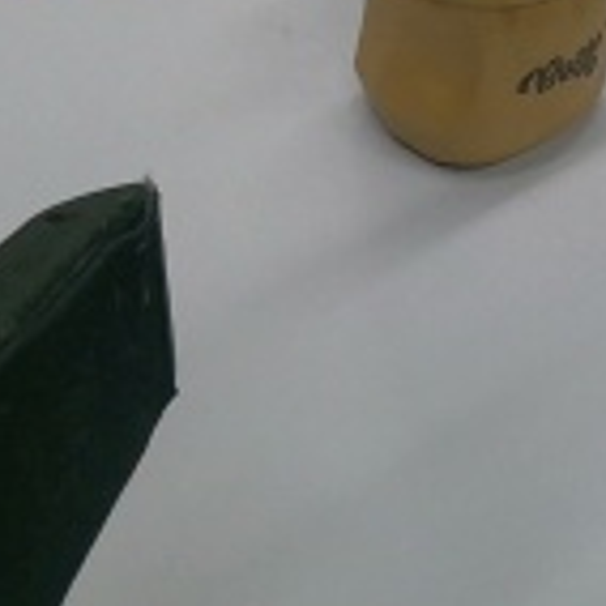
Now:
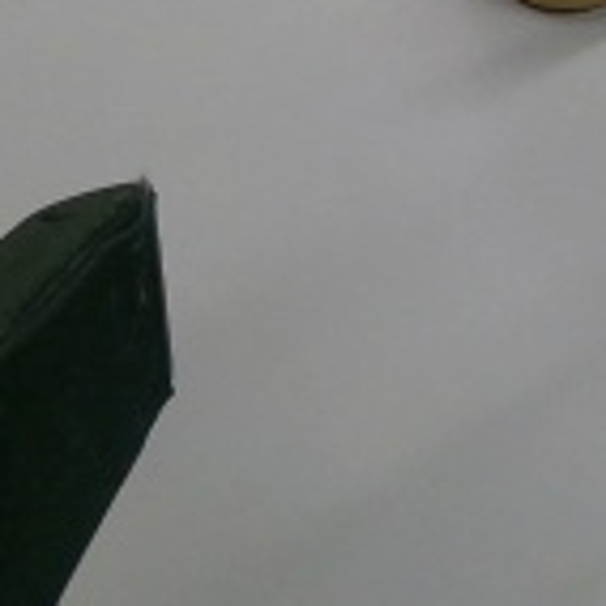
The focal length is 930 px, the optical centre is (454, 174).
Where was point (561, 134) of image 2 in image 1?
[451, 321]
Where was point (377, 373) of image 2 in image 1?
out of view
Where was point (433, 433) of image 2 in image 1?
out of view
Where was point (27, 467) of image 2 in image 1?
on the gripper
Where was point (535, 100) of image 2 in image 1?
[426, 277]
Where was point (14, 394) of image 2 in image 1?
on the gripper
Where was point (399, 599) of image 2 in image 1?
out of view
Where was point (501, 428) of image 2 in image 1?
out of view
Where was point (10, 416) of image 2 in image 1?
on the gripper
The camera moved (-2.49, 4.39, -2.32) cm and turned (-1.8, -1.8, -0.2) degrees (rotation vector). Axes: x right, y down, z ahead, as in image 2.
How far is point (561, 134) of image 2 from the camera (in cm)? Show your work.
Match in image 1: (451, 321)
Lens distortion: small
With the camera's turn undone = (451, 321) rotated by (1.8, 1.8, 0.2) degrees = (480, 291)
Parallax in y = 291 - 134 = 157 px
Pixels from centre = 291 - 174 = 117 px
Depth = (focal length * move down - pixels from centre * move ahead) / parallax = (930 * 4.39 - 117 * (-2.32)) / 157 = (4082.7 - (-271.44)) / 157 = 4354.14 / 157 = 27.7 cm
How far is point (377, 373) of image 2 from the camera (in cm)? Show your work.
Match in image 1: out of view, so can't triangulate
Depth by eye ≈ 21.9 cm
